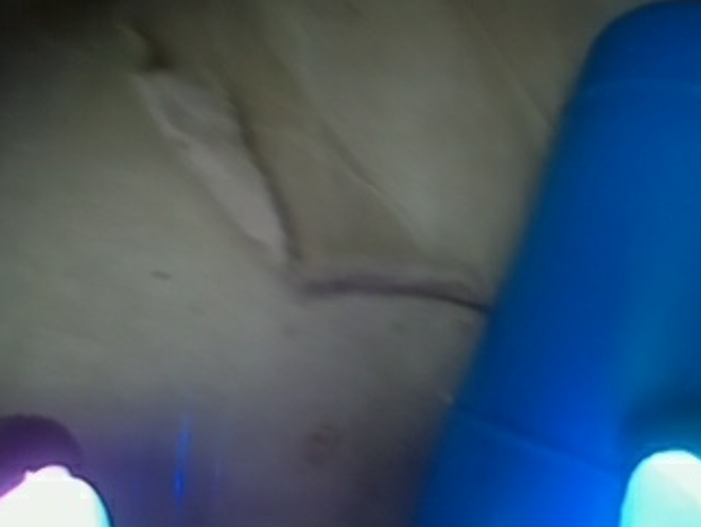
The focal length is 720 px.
<question>What's the z-distance of the point at 271,33 from the camera?</question>
<answer>The camera is separated from the point at 271,33 by 0.100 metres.</answer>
<question>How far into the scene is the point at 567,33, counting from the camera?</question>
<answer>The point at 567,33 is at a depth of 0.102 metres.</answer>
<question>does the point at 440,107 exceed 0.2 metres in distance from the camera
Reply YES or NO.</question>
<answer>NO</answer>
<question>Estimate the distance between the camera and the point at 310,310.</question>
<answer>From the viewpoint of this photo, the point at 310,310 is 0.096 metres away.</answer>
<question>In three-dimensional space, how far apart are the point at 567,33 and the point at 310,310?</question>
<answer>In the real scene, the point at 567,33 and the point at 310,310 are separated by 0.054 metres, point to point.</answer>
<question>Could you estimate how far the point at 362,334 is from the camera?</question>
<answer>The camera is separated from the point at 362,334 by 0.096 metres.</answer>
